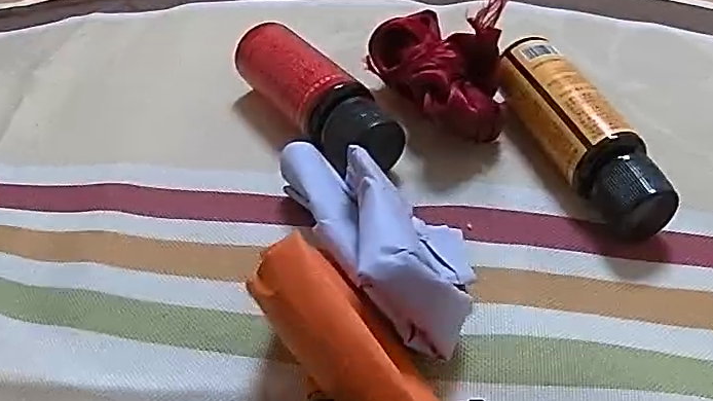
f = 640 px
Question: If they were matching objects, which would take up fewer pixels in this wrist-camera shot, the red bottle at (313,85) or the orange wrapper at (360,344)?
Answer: The red bottle.

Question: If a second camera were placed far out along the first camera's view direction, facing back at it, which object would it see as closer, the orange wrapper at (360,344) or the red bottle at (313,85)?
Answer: The red bottle.

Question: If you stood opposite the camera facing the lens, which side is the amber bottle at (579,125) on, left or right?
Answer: Left.

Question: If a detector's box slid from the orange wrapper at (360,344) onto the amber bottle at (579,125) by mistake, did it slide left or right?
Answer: Right.

